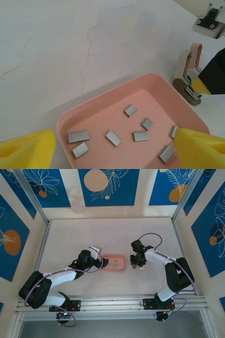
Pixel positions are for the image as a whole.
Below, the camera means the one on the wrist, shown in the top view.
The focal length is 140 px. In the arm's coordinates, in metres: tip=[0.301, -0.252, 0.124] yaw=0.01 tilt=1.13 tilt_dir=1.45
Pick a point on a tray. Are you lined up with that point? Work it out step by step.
Tray: pixel (106, 100)
Spot straight below the gripper: (93, 161)
Gap right in the image ≈ 0.008 m
Gap up in the image ≈ 0.075 m
Image right, in the arm's axes = (cos(yaw), sin(yaw)) = (cos(0.01), sin(0.01)) = (1.000, 0.010)
Image up, in the arm's axes = (-sin(yaw), cos(yaw)) = (-0.010, 1.000)
Move = gap right × image right + gap up × image up = 0.008 × (1.000, 0.010) + 0.075 × (-0.010, 1.000) = (0.007, 0.075) m
Goal = tip + move = (0.301, -0.252) + (0.007, 0.075) = (0.308, -0.177) m
Length of the move = √(0.007² + 0.075²) = 0.075 m
Lined up (within 0.02 m)? 0.075 ≥ 0.02, so no
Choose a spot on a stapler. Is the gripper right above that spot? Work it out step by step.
Stapler: pixel (183, 68)
Spot straight below the gripper: (93, 161)
Gap right in the image ≈ 0.150 m
Gap up in the image ≈ 0.153 m
Image right, in the arm's axes = (cos(yaw), sin(yaw)) = (cos(0.01), sin(0.01)) = (1.000, 0.010)
Image up, in the arm's axes = (-sin(yaw), cos(yaw)) = (-0.010, 1.000)
Move = gap right × image right + gap up × image up = 0.150 × (1.000, 0.010) + 0.153 × (-0.010, 1.000) = (0.148, 0.154) m
Goal = tip + move = (0.301, -0.252) + (0.148, 0.154) = (0.449, -0.098) m
Length of the move = √(0.148² + 0.154²) = 0.214 m
Lined up (within 0.02 m)? 0.214 ≥ 0.02, so no
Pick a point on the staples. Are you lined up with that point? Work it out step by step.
Staples: pixel (113, 138)
Spot straight below the gripper: (93, 161)
Gap right in the image ≈ 0.024 m
Gap up in the image ≈ 0.028 m
Image right, in the arm's axes = (cos(yaw), sin(yaw)) = (cos(0.01), sin(0.01)) = (1.000, 0.010)
Image up, in the arm's axes = (-sin(yaw), cos(yaw)) = (-0.010, 1.000)
Move = gap right × image right + gap up × image up = 0.024 × (1.000, 0.010) + 0.028 × (-0.010, 1.000) = (0.024, 0.028) m
Goal = tip + move = (0.301, -0.252) + (0.024, 0.028) = (0.325, -0.224) m
Length of the move = √(0.024² + 0.028²) = 0.037 m
Lined up (within 0.02 m)? 0.037 ≥ 0.02, so no
